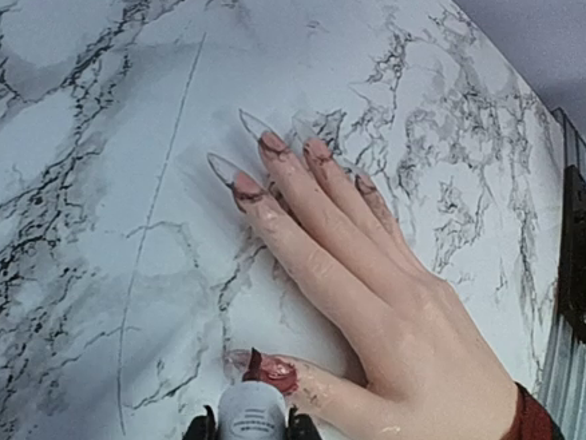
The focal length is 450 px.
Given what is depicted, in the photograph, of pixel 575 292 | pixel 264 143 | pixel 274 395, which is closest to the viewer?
pixel 274 395

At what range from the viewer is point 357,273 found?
176mm

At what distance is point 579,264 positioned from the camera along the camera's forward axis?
0.338m

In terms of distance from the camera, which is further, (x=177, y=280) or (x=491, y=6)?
(x=491, y=6)

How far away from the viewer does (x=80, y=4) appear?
0.594 feet

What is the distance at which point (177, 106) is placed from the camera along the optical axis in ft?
0.617

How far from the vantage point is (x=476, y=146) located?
0.317m

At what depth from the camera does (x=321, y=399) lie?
15.1 centimetres

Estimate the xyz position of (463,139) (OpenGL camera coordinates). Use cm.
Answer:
(12.4, 5.7, -30.9)

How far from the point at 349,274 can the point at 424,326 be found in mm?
37

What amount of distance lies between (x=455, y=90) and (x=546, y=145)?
0.493ft

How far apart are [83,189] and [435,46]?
312 mm

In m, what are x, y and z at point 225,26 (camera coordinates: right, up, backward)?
(-0.035, 0.104, -0.225)

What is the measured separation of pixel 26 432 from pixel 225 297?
0.284ft

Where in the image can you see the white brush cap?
[253,432]

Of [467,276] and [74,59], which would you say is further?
[467,276]

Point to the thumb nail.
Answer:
(280, 376)

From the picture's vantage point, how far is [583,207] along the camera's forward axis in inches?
15.57

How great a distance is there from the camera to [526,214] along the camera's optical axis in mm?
322
